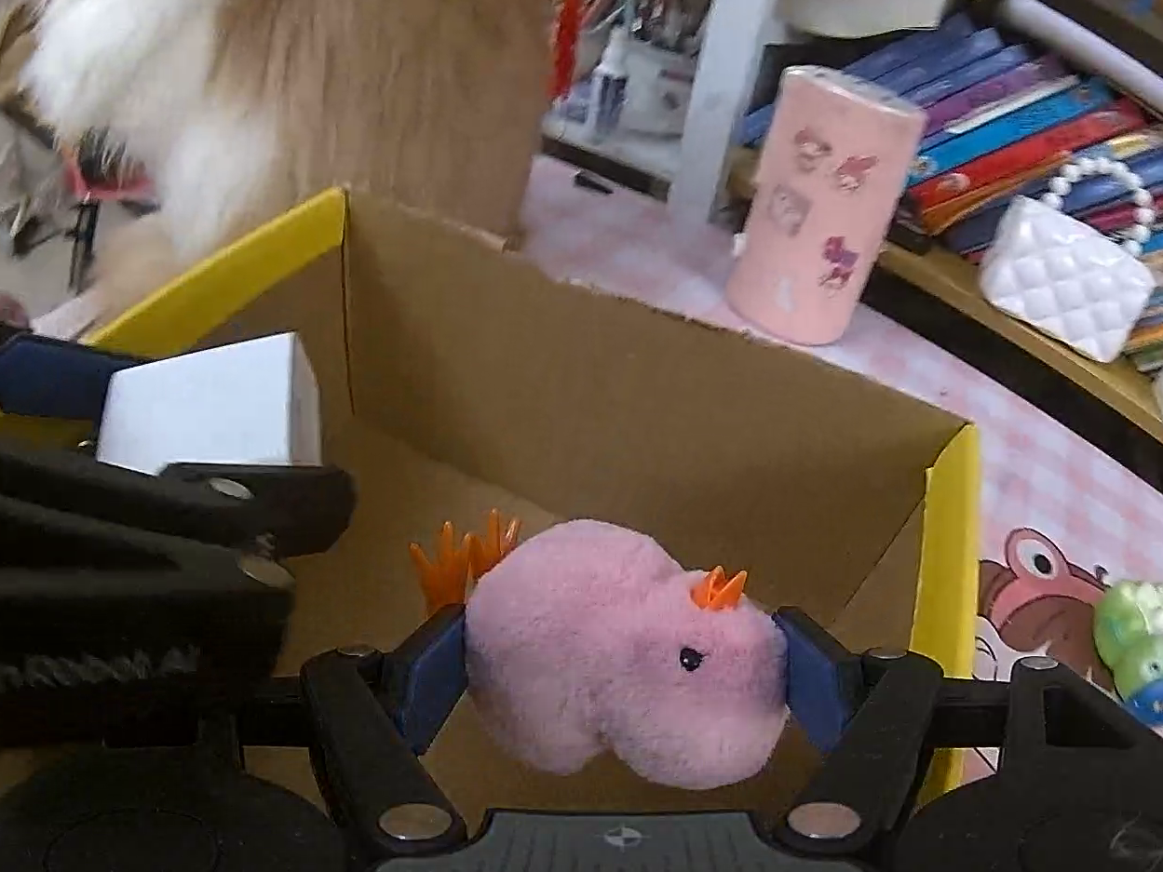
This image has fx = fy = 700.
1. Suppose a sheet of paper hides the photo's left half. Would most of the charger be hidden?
Yes.
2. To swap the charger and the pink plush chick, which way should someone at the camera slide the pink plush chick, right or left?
Left.
